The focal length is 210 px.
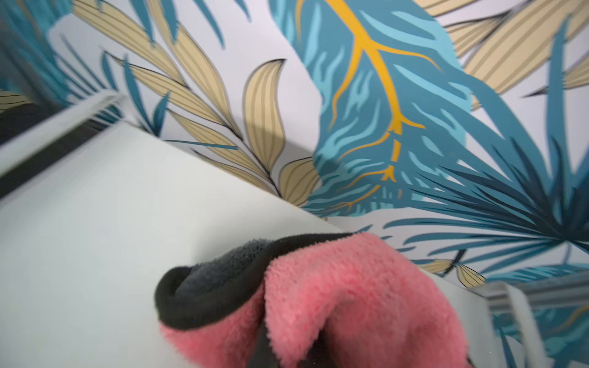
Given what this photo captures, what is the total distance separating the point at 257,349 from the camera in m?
0.062

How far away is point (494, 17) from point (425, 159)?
0.170 meters

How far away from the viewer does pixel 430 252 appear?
0.477 metres

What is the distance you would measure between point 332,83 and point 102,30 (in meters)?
0.385

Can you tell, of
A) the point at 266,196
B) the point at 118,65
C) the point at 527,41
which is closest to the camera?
the point at 266,196

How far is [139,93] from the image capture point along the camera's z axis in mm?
413

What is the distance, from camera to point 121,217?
12.7 cm

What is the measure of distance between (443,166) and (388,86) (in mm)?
156

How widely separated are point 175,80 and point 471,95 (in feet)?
1.447

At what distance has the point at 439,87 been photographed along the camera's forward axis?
0.828 feet

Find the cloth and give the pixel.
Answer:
[335, 287]

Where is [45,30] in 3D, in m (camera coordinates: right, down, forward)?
(-0.444, -0.255, 0.375)

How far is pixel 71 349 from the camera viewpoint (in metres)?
0.094

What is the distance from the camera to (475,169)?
309 millimetres

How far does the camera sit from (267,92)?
0.327 m

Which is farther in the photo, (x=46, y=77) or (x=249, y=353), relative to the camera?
(x=46, y=77)

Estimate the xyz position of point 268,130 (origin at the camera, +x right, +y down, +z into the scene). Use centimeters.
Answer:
(-3.8, -8.6, 37.8)
